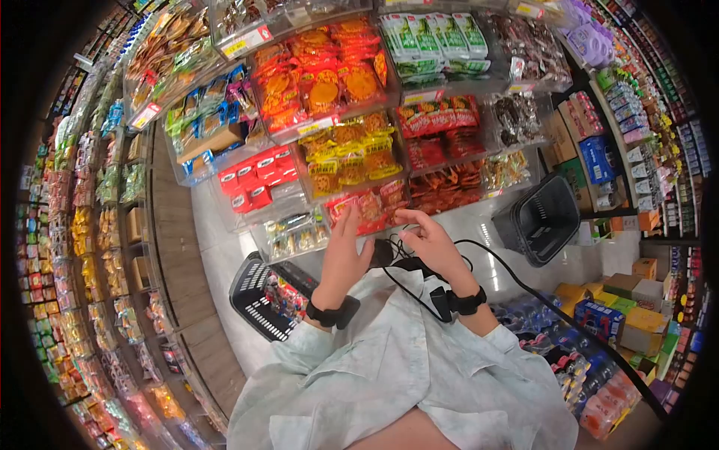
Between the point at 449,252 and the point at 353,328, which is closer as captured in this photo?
the point at 449,252

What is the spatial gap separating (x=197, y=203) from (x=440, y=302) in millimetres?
1859

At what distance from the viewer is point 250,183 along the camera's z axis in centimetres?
67.4

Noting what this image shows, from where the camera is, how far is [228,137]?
462 mm

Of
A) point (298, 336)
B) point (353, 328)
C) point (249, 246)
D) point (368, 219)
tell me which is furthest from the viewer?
point (249, 246)

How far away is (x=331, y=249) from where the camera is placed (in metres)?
0.42

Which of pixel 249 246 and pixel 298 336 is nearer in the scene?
pixel 298 336

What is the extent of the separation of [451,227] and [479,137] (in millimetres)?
833

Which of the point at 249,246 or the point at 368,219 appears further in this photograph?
the point at 249,246

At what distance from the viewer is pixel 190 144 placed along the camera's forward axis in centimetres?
42.8

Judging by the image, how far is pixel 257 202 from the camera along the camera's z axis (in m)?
0.72

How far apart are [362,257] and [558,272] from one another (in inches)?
75.23

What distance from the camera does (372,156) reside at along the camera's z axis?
26.63 inches

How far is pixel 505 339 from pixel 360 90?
23.09 inches

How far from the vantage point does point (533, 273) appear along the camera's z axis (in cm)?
143.1

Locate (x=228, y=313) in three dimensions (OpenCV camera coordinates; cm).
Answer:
(-106.7, 63.6, 145.7)

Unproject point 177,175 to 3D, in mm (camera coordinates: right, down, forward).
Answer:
(-503, -145, 444)

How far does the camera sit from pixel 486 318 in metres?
0.36

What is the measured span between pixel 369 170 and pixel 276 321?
101.9 centimetres

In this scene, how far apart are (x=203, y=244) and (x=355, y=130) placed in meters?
1.54

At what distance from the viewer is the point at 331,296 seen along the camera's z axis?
39.1cm

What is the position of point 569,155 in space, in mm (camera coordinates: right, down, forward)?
(1340, -497, 1016)

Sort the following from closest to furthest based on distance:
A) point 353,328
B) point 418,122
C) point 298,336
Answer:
point 298,336 < point 353,328 < point 418,122
